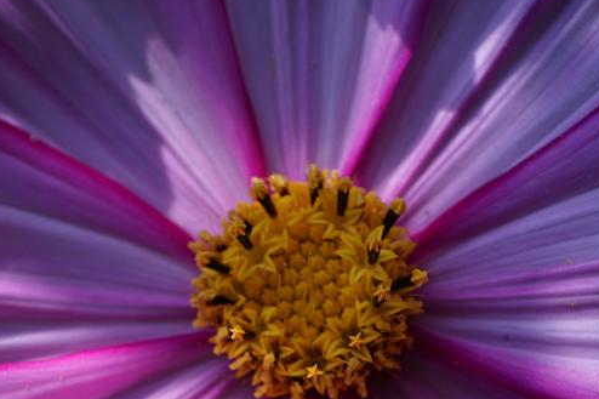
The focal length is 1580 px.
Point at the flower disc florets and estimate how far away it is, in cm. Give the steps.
Position in the image: (307, 286)
Endpoints: (268, 395), (348, 180)
Size in the image = √((348 − 268)² + (395 − 180)²) = 229 px
Physical size ≈ 1.6 cm
Depth = focal length × physical size ÷ size in the image = 1580 × 1.6 ÷ 229 = 11.0 cm
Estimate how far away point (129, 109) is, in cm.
11.0
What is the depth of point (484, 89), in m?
0.108
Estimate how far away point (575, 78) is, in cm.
10.5
